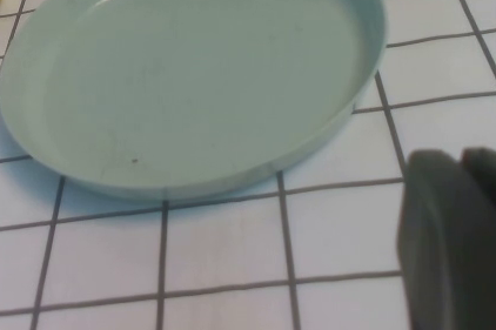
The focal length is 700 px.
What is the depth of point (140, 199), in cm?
27.9
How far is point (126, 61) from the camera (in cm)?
35.3
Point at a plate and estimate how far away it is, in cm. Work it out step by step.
Location: (199, 60)
Edge pixels: (3, 113), (385, 17)
Apparent size = √((385 − 3)² + (113 − 17)²) = 394 px
Physical size ≈ 17.9 cm
Depth = focal length × physical size ÷ apparent size = 700 × 17.9 ÷ 394 = 31.8 cm
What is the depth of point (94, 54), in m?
0.36
